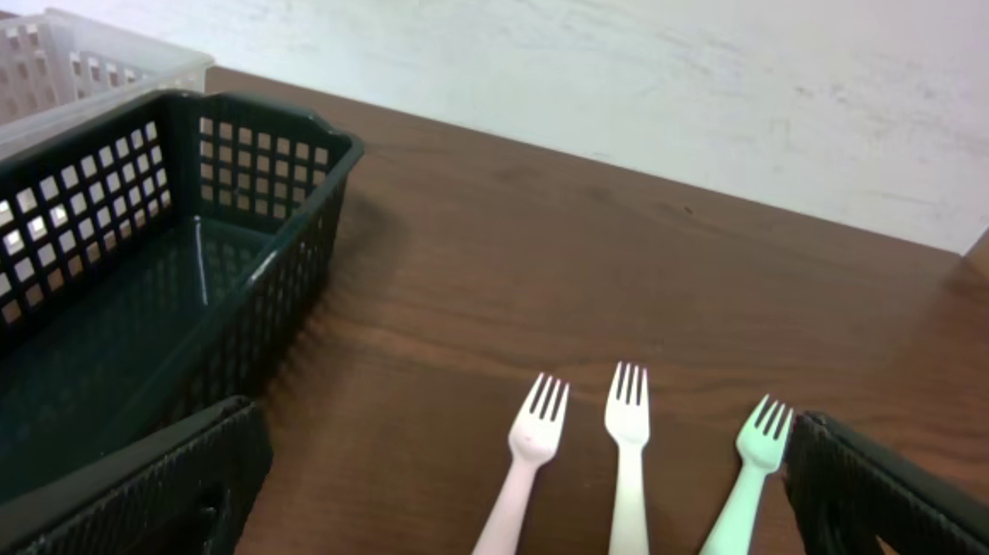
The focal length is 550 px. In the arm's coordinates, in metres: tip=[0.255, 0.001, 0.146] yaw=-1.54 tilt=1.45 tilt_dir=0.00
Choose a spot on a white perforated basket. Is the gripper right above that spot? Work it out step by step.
White perforated basket: pixel (68, 67)
Spot straight below the gripper: below the image
Error right in the image ≈ -0.300 m
Error up in the image ≈ 0.314 m
Image right, in the arm's axes = (cos(yaw), sin(yaw)) = (cos(-1.54), sin(-1.54)) = (0.031, -1.000)
Image up, in the arm's axes = (-sin(yaw), cos(yaw)) = (1.000, 0.031)
Move = error right * image right + error up * image up = -0.300 * (0.031, -1.000) + 0.314 * (1.000, 0.031) = (0.305, 0.310) m
New position = tip + move = (0.255, 0.001) + (0.305, 0.310) = (0.560, 0.311) m
Distance to move = sqrt(0.305^2 + 0.310^2) = 0.435 m
Lined up (within 0.02 m)? 0.435 >= 0.02, so no
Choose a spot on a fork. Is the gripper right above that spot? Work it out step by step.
Fork: pixel (537, 426)
Spot straight below the gripper: below the image
Error right in the image ≈ 0.036 m
Error up in the image ≈ 0.137 m
Image right, in the arm's axes = (cos(yaw), sin(yaw)) = (cos(-1.54), sin(-1.54)) = (0.031, -1.000)
Image up, in the arm's axes = (-sin(yaw), cos(yaw)) = (1.000, 0.031)
Move = error right * image right + error up * image up = 0.036 * (0.031, -1.000) + 0.137 * (1.000, 0.031) = (0.138, -0.032) m
New position = tip + move = (0.255, 0.001) + (0.138, -0.032) = (0.393, -0.031) m
Distance to move = sqrt(0.138^2 + (-0.032)^2) = 0.142 m
Lined up (within 0.02 m)? 0.142 >= 0.02, so no
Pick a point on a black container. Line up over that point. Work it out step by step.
Black container: pixel (162, 215)
Spot straight below the gripper: below the image
Error right in the image ≈ -0.205 m
Error up in the image ≈ 0.235 m
Image right, in the arm's axes = (cos(yaw), sin(yaw)) = (cos(-1.54), sin(-1.54)) = (0.031, -1.000)
Image up, in the arm's axes = (-sin(yaw), cos(yaw)) = (1.000, 0.031)
Move = error right * image right + error up * image up = -0.205 * (0.031, -1.000) + 0.235 * (1.000, 0.031) = (0.229, 0.212) m
New position = tip + move = (0.255, 0.001) + (0.229, 0.212) = (0.484, 0.213) m
Distance to move = sqrt(0.229^2 + 0.212^2) = 0.312 m
Already lined up (within 0.02 m)? 0.312 >= 0.02, so no
